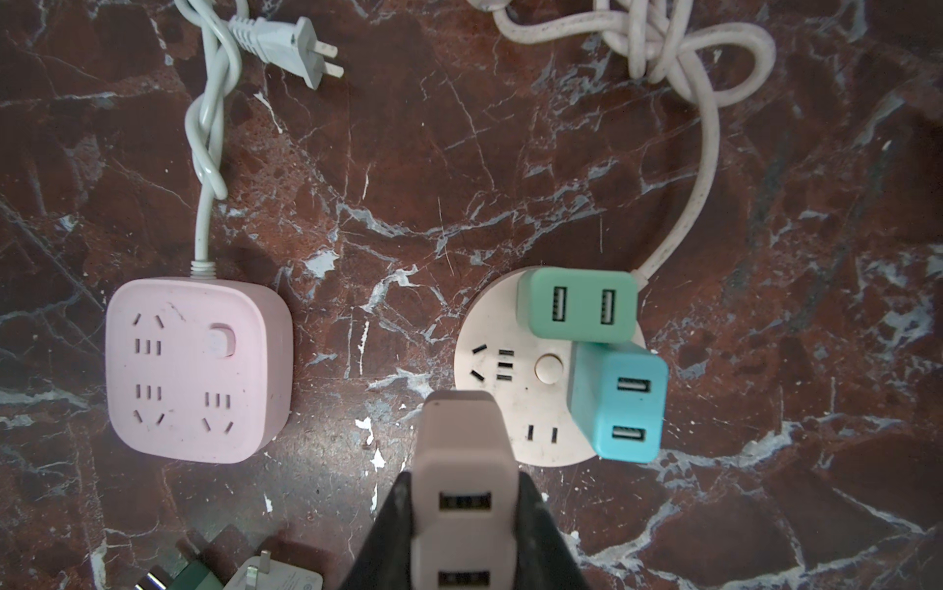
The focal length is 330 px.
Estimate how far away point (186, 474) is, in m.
0.228
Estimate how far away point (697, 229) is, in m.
0.192
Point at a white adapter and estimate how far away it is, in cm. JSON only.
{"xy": [198, 339], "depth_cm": 18.6}
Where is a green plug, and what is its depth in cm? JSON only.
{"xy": [574, 304], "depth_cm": 12.6}
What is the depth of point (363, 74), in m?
0.197
